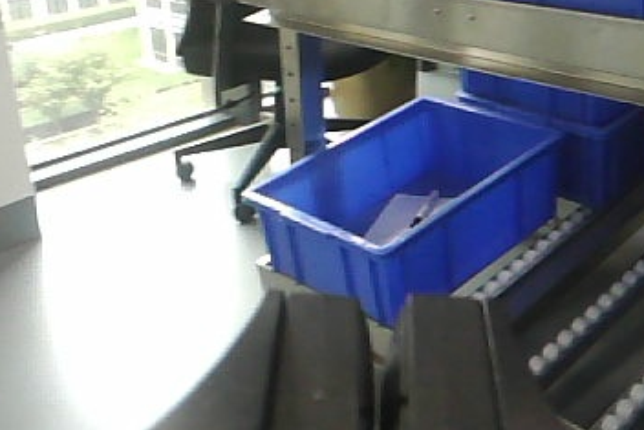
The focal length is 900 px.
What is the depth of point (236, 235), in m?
2.131
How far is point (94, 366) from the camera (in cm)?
166.5
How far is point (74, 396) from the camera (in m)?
1.589
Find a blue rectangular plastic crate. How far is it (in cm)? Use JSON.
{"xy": [504, 171], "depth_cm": 143.4}
